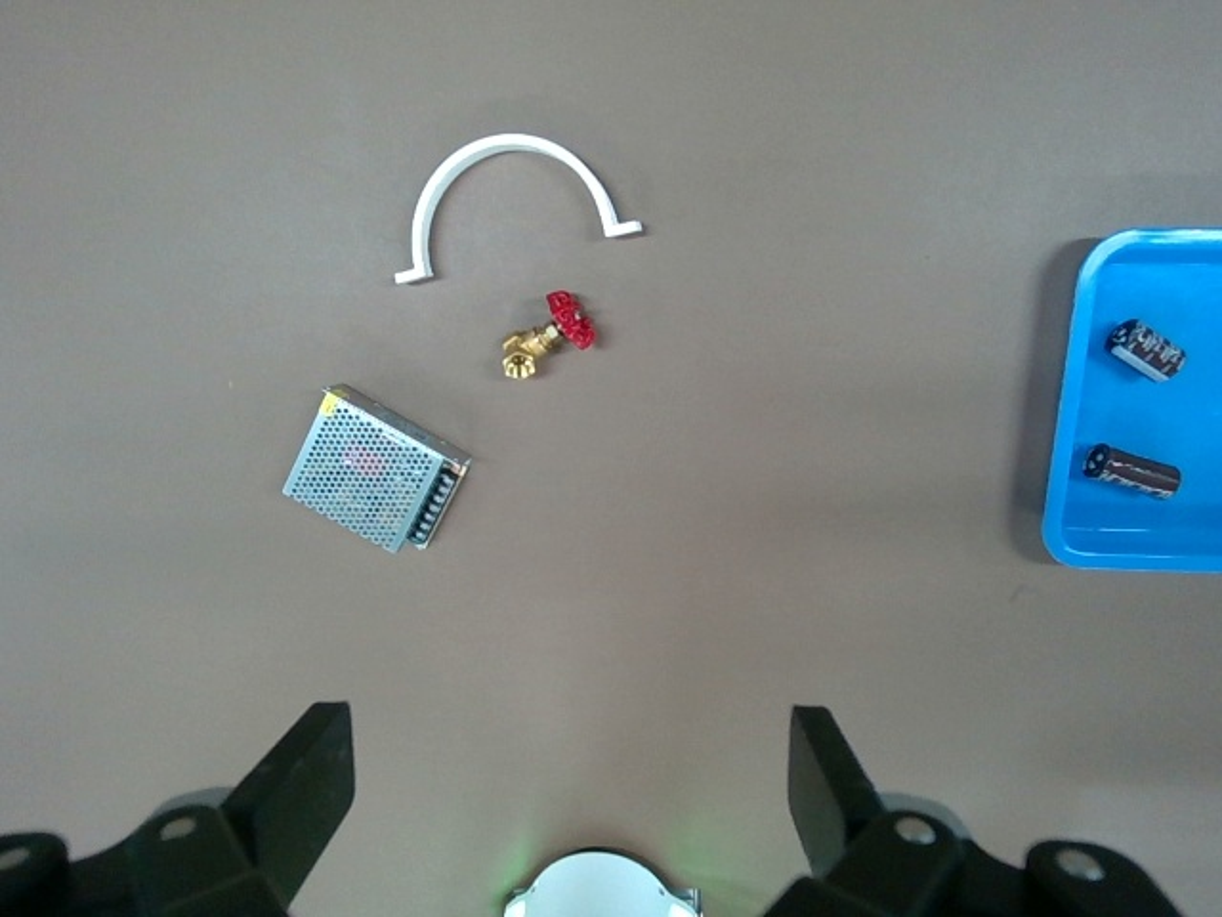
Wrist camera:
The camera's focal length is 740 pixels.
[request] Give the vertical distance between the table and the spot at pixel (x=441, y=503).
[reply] about 1.9 centimetres
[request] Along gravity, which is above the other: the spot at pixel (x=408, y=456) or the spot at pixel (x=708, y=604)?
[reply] the spot at pixel (x=408, y=456)
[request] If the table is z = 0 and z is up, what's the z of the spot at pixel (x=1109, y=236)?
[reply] about 3.2 centimetres
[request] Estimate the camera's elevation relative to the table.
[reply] about 61.8 centimetres
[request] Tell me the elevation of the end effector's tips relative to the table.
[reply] about 47.3 centimetres
